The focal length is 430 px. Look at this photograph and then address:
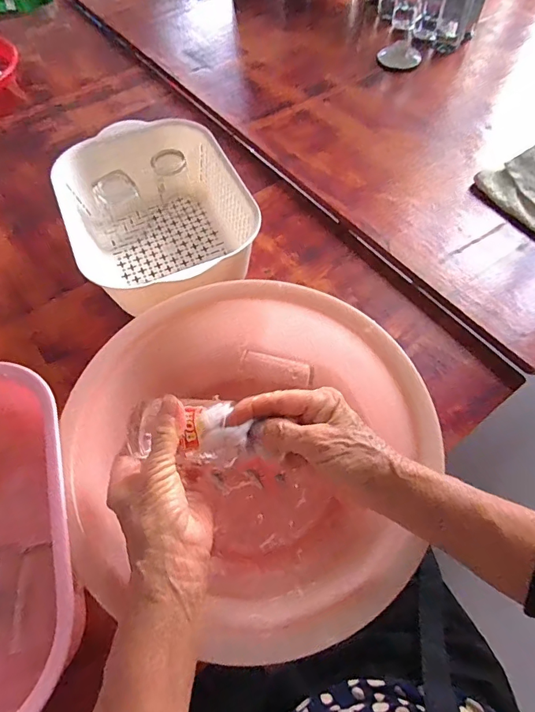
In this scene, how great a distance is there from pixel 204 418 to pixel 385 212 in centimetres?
45.7

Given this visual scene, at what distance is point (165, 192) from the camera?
65.4cm

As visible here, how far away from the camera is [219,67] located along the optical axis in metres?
0.846

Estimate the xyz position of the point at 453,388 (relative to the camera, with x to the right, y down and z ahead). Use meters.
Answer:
(0.218, 0.038, 0.502)

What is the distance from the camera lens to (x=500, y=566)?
0.293 meters

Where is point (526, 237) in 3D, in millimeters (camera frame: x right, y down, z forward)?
(356, -163, 589)

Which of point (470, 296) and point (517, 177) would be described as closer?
point (470, 296)

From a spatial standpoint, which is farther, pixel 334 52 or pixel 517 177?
pixel 334 52

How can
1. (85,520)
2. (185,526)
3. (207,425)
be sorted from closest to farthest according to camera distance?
(185,526) → (207,425) → (85,520)

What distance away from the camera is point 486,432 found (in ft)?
5.025

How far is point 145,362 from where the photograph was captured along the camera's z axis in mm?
457

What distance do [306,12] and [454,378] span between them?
38.93 inches

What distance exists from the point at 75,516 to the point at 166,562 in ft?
0.393

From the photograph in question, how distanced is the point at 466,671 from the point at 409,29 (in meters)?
1.072

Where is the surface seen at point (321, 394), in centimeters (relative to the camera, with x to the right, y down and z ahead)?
(4.1, 3.0, 32.4)

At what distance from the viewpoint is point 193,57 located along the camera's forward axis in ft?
2.857

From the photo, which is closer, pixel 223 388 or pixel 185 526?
pixel 185 526

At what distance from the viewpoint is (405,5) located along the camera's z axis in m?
0.830

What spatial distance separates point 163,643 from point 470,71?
100.3 cm

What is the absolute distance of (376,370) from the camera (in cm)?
42.6

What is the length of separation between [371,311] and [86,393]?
36.0cm

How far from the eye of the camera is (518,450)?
1463 millimetres

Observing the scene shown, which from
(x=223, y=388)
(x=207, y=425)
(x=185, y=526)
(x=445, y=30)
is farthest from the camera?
(x=445, y=30)
